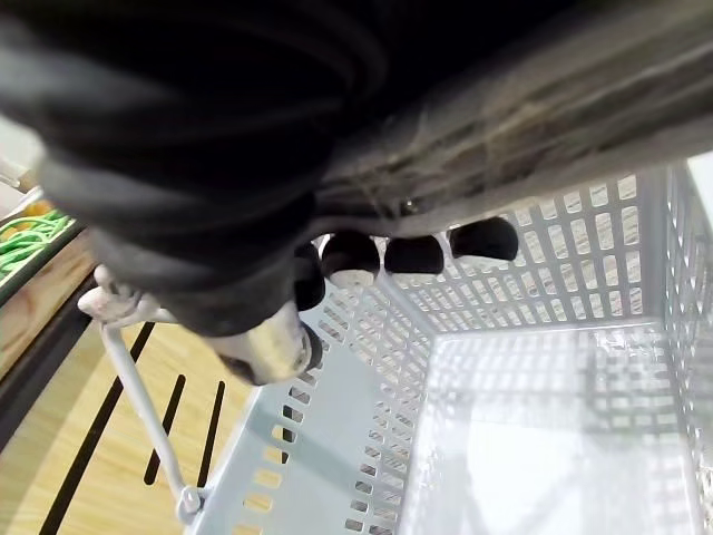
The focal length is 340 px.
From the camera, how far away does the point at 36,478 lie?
1.358 ft

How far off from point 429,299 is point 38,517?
20.74 inches

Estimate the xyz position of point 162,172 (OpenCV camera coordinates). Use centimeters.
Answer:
(-2.6, -1.5, 4.8)

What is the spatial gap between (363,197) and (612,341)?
32.2 centimetres

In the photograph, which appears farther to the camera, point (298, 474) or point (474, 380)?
point (474, 380)

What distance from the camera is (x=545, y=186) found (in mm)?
68

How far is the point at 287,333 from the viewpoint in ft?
0.297

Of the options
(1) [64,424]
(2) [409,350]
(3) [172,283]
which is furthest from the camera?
(1) [64,424]

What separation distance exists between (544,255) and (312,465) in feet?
0.779

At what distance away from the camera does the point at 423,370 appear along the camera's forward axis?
368 mm

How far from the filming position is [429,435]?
1.106ft

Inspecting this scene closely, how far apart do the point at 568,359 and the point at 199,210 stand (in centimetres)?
35.0

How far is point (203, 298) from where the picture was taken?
65 millimetres

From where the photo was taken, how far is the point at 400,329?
345 millimetres

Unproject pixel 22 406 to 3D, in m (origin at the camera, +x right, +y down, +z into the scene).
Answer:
(-0.433, 0.168, 0.443)

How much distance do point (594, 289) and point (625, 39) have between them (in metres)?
0.295

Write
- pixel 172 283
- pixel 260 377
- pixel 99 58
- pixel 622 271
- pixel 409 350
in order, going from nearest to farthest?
pixel 99 58 < pixel 172 283 < pixel 260 377 < pixel 622 271 < pixel 409 350

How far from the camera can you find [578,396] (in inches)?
11.38

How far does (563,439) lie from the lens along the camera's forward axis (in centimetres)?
27.9

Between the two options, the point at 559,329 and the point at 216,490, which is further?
the point at 559,329

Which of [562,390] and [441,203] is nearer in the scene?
[441,203]

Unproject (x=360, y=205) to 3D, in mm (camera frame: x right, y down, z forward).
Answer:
(3, -19, 84)

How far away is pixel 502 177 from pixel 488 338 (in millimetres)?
325
